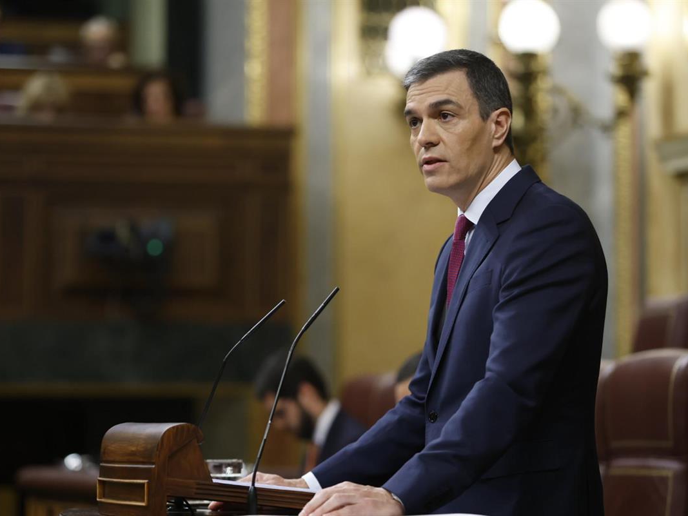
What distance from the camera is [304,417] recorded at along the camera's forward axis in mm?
9734

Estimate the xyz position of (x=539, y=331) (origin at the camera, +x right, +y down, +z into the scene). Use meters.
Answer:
(0.29, 0.11, 3.84)

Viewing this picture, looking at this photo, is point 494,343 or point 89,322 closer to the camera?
point 494,343

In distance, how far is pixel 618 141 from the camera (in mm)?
13445

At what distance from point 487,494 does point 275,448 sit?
1047cm

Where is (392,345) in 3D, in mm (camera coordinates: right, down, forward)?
(280, 506, 14939)

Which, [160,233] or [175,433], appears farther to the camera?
[160,233]

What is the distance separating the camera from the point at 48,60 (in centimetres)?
1632

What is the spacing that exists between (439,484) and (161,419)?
1132 centimetres

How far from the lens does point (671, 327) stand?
303 inches

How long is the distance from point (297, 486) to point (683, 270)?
7.63 meters

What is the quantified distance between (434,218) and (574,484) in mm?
11025

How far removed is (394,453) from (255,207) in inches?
378

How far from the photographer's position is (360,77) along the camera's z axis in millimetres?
14938

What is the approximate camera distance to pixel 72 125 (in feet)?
45.1

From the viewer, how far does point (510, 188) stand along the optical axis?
4.24 metres

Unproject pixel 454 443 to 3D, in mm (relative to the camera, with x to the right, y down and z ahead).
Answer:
(160, 269, 3737)

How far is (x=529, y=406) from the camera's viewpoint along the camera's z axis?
150 inches

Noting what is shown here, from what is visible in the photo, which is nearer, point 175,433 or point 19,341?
point 175,433

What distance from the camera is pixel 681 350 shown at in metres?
6.21

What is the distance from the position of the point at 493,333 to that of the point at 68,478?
662 cm
